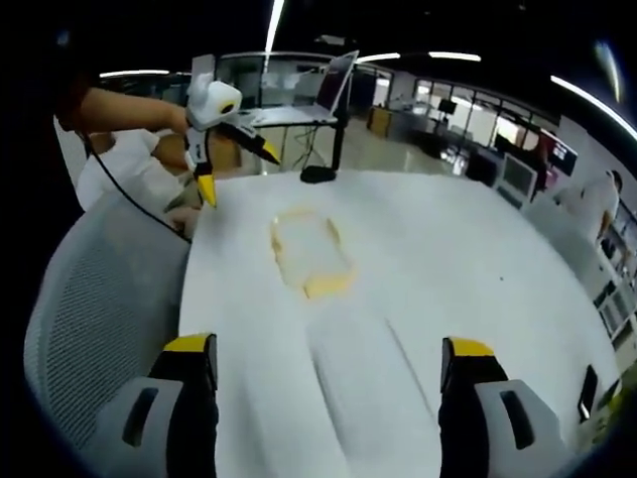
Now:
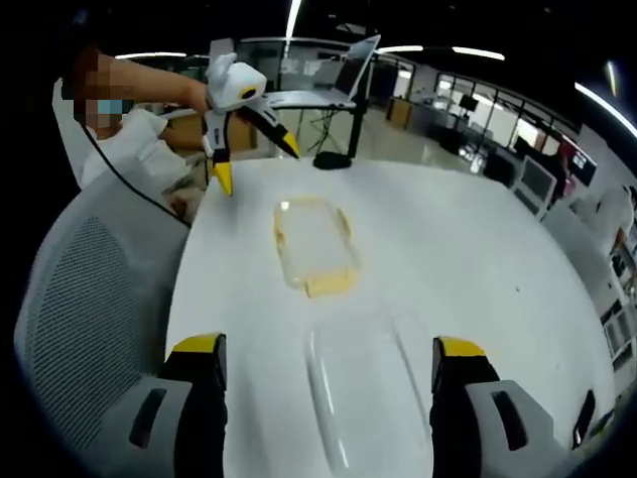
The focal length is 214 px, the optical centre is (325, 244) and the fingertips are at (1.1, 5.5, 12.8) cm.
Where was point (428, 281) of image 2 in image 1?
[418, 281]
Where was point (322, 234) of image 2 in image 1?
[314, 242]
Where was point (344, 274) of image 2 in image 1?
[339, 277]
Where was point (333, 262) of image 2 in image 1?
[327, 267]
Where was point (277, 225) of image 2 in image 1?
[274, 237]
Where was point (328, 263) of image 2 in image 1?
[322, 268]
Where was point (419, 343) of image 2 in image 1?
[415, 336]
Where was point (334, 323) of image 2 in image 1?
[332, 320]
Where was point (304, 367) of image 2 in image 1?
[310, 361]
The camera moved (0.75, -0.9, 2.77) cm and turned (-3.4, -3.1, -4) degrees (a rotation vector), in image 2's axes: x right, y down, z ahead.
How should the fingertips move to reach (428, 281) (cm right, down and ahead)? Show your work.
Match in image 1: (418, 281)
Lens distortion: small
With the camera's turn undone = (418, 281) rotated by (3.4, 3.1, 4) degrees = (429, 276)
Shift in y = 276 − 281 = -5 px, too small to triangulate
Estimated depth ≈ 28.9 cm
Right of the camera ≈ 15.4 cm
Down from the camera ≈ 5.5 cm
Offset = (right, down, depth) − fingertips = (15.4, 5.5, 28.9) − (1.1, 5.5, 12.8) = (14.3, 0.0, 16.1) cm
Between the fingers? no
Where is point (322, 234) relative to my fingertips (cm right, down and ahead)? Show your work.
Match in image 1: (314, 242)
Lens distortion: small
With the camera's turn undone = (314, 242) rotated by (3.4, 3.1, 4) degrees = (326, 229)
Shift in y = 229 − 234 = -5 px, too small to triangulate
Estimated depth ≈ 33.4 cm
Right of the camera = (x − centre x) × depth / focal length = (322 − 325) × 33.4 / 214 = -0.5 cm
Down from the camera = (y − centre y) × depth / focal length = (234 − 244) × 33.4 / 214 = -1.6 cm
Offset = (right, down, depth) − fingertips = (-0.5, -1.6, 33.4) − (1.1, 5.5, 12.8) = (-1.6, -7.1, 20.6) cm
Between the fingers? no
